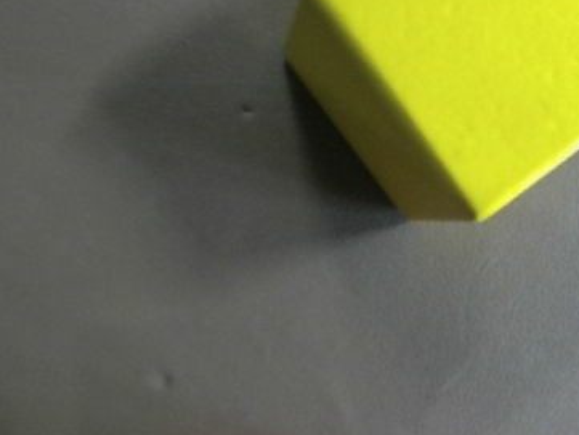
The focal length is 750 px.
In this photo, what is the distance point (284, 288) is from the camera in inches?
6.72

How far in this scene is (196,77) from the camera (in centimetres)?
16.9

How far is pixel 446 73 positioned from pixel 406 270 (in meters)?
0.061

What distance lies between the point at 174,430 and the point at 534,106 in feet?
0.341

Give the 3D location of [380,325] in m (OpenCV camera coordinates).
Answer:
(0.021, 0.025, 0.173)

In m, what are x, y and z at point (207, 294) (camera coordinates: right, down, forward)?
(-0.019, 0.018, 0.169)

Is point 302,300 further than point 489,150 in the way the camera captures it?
Yes

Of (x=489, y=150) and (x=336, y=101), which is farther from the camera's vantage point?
(x=336, y=101)

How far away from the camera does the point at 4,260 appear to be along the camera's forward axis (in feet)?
0.544

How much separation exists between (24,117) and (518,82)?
0.345 feet

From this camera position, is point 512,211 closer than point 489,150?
No

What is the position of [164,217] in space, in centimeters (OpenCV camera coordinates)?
(-2.9, 0.0, 16.9)

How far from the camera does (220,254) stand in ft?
0.556

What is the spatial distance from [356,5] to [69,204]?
0.081 m

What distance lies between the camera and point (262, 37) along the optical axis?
17.0 centimetres

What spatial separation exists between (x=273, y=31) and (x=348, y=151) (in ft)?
0.105

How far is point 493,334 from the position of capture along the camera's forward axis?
17.4 cm

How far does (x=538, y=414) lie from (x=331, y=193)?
69mm

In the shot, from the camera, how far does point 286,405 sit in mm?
171

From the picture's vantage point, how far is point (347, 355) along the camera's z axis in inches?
6.77

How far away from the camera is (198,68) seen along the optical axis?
6.64 inches
